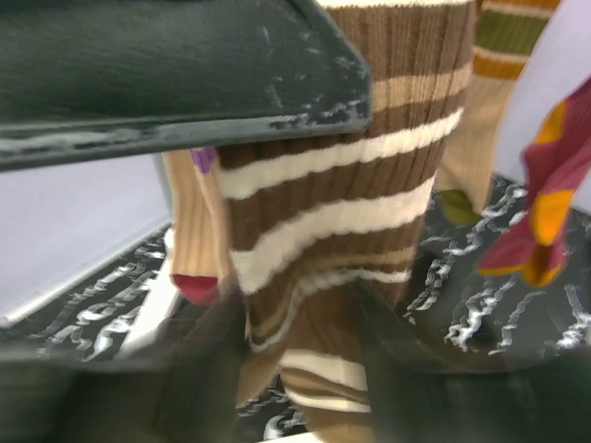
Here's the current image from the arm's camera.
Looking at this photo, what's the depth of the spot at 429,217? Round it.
about 57 cm

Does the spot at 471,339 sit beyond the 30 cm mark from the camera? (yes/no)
yes

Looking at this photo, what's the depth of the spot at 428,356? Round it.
about 7 cm

